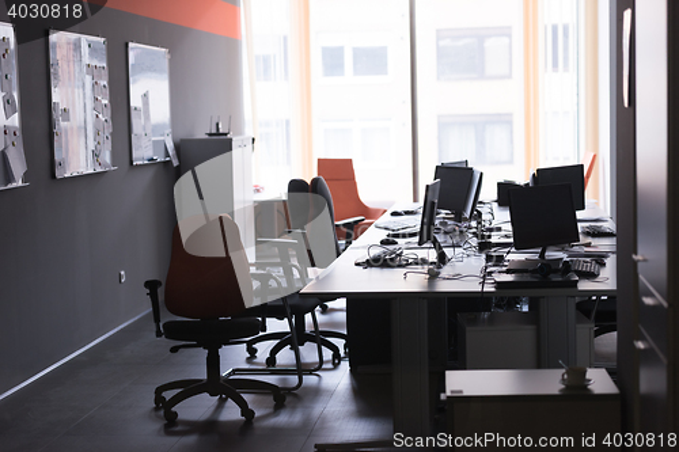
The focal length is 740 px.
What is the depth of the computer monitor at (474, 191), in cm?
504.3
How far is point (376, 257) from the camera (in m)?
4.01
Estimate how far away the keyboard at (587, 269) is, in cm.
350.6
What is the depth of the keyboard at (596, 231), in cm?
479.7
